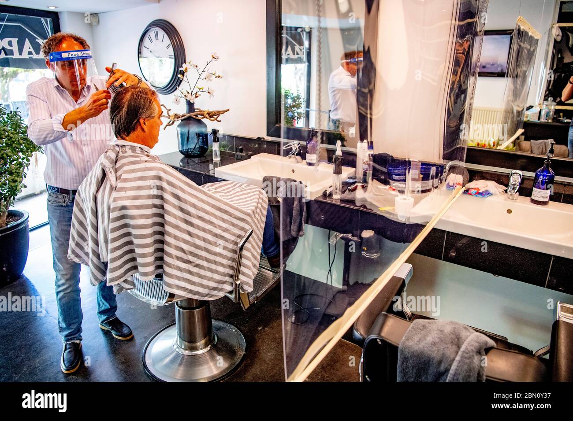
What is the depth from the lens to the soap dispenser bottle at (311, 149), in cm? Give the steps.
Edges: (313, 128), (311, 166)
True size across the view ≈ 12.4 cm
Apparent size = √((313 - 311)² + (166 - 128)²) = 38 px
Focal length ≈ 370 px
Distance from the camera = focal length × true size / apparent size = 370 × 12.4 / 38 = 120.7 cm
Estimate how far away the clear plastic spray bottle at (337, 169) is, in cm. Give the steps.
Edges: (338, 140), (336, 199)
True size across the view ≈ 20.8 cm
Apparent size = √((338 - 336)² + (199 - 140)²) = 59 px
Distance from the camera = focal length × true size / apparent size = 370 × 20.8 / 59 = 130.4 cm
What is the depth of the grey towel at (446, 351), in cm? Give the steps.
Edges: (398, 346), (495, 346)
True size across the view ≈ 24.3 cm
Apparent size = 495 - 398 = 97 px
Distance from the camera = focal length × true size / apparent size = 370 × 24.3 / 97 = 92.7 cm
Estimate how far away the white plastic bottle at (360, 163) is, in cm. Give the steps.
Edges: (362, 140), (360, 182)
True size across the view ≈ 16.5 cm
Apparent size = √((362 - 360)² + (182 - 140)²) = 42 px
Distance from the camera = focal length × true size / apparent size = 370 × 16.5 / 42 = 145.4 cm
